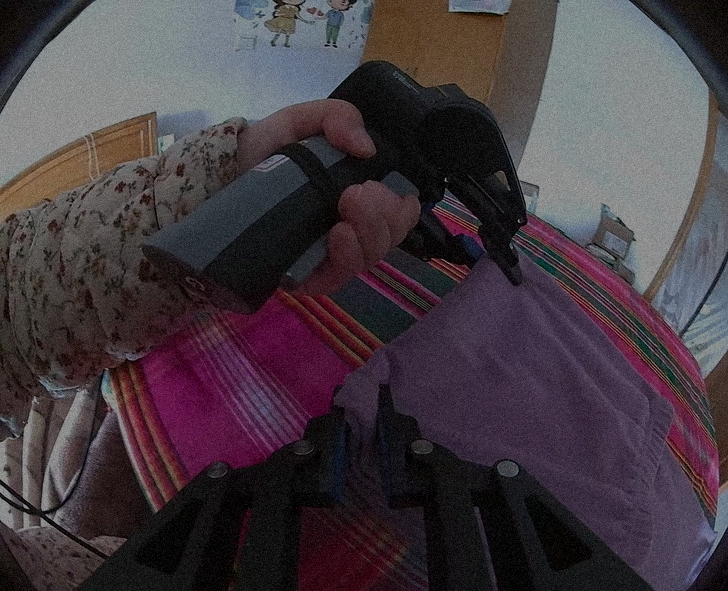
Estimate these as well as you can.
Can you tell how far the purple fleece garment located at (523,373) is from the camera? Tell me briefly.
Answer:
141 millimetres.
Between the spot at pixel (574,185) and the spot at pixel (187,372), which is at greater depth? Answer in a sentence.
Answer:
It would be the spot at pixel (574,185).
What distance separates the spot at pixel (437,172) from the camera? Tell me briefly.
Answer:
About 128 millimetres from the camera.
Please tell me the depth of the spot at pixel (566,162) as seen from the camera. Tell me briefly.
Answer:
About 980 millimetres.
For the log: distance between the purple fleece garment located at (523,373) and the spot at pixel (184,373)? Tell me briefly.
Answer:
Just about 198 millimetres.
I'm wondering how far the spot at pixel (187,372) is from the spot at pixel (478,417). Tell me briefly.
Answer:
Best guess: 161 millimetres.
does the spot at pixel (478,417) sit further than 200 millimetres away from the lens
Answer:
no
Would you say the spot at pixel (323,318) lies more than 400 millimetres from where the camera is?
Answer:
no
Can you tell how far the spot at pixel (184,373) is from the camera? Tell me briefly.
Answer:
Depth: 138 millimetres.
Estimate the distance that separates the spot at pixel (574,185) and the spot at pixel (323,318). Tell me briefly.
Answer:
Just about 1548 millimetres.
